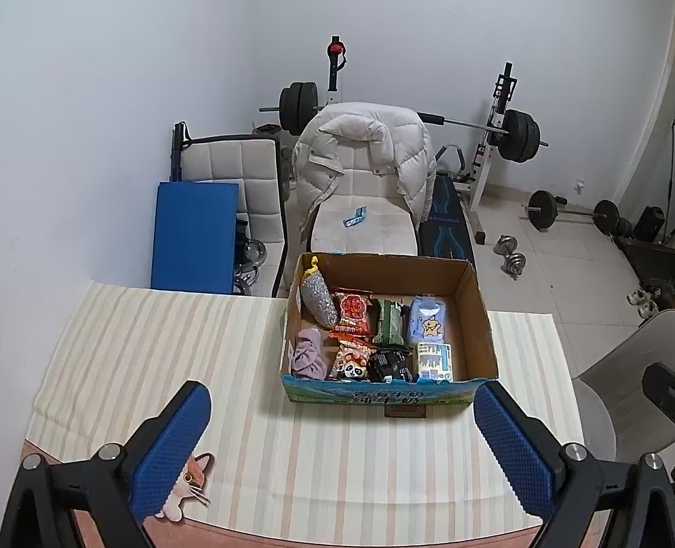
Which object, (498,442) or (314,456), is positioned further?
(314,456)

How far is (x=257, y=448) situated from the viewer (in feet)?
1.55

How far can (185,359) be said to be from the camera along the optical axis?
582mm

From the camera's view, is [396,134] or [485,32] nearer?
[396,134]

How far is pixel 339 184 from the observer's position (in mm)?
1435

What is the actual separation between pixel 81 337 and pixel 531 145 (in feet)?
7.11

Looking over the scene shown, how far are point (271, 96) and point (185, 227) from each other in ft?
4.40

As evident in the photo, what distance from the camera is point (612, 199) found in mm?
2127

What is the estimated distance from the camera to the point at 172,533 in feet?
1.15

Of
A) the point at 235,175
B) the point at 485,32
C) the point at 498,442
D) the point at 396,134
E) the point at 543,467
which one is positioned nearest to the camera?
the point at 543,467

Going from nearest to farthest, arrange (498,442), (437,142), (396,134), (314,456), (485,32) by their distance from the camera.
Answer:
(498,442) < (314,456) < (396,134) < (485,32) < (437,142)

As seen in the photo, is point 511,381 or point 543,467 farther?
point 511,381

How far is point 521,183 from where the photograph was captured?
2.23 m

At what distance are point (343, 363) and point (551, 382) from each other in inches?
17.71

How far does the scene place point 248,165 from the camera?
1.08 meters

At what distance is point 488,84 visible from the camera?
67.31 inches

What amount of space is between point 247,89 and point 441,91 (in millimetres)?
1216

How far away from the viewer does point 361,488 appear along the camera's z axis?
0.43 meters

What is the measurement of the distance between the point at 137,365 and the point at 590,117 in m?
2.92

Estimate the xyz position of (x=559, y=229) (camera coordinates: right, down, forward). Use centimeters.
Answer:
(175.9, -37.3, 212.4)

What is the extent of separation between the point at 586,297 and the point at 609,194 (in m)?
1.31

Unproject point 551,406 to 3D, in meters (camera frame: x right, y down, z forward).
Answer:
(0.434, 0.263, 0.512)

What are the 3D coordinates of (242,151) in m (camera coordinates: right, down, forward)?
(-0.332, -0.432, 1.052)
